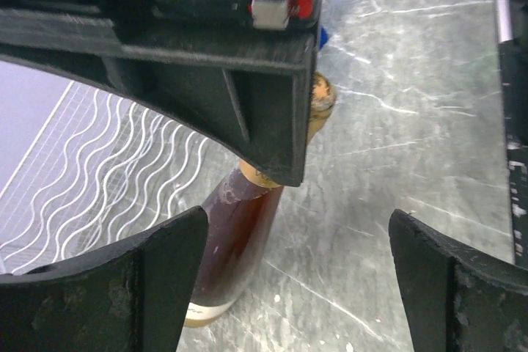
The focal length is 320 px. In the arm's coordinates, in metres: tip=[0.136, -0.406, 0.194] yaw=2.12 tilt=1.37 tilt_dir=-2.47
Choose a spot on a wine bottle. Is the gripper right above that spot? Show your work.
Wine bottle: pixel (240, 204)
Where the gripper would land: (400, 272)
Offset right in the image ≈ -0.045 m
Offset up in the image ≈ 0.017 m
Image right, in the arm's axes = (cos(yaw), sin(yaw)) = (cos(2.12), sin(2.12)) = (-0.522, 0.853)
Image up, in the arm's axes = (-sin(yaw), cos(yaw)) = (-0.853, -0.522)
Move = offset right × image right + offset up × image up = -0.045 × (-0.522, 0.853) + 0.017 × (-0.853, -0.522) = (0.009, -0.047) m
Target = tip + move = (0.136, -0.406) + (0.009, -0.047) = (0.145, -0.453) m
Length of the move = √(0.009² + (-0.047)²) = 0.048 m
Lined up (within 0.02 m)? 0.048 ≥ 0.02, so no
